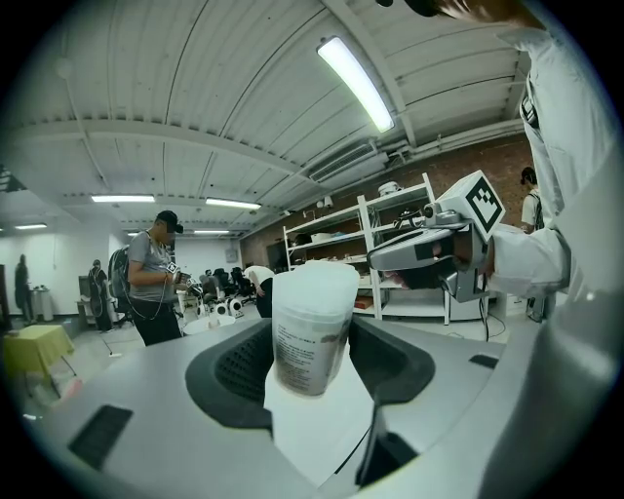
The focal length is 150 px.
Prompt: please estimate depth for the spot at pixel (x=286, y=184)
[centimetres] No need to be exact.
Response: 342 centimetres

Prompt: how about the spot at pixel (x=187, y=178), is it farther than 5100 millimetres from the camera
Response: No

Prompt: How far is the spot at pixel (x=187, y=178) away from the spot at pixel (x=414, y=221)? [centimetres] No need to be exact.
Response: 405 centimetres

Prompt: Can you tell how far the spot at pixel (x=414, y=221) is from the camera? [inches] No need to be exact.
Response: 70 inches

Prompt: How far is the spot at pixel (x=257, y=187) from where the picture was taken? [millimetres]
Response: 3349 millimetres

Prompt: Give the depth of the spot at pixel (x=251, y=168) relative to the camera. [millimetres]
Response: 2543 millimetres

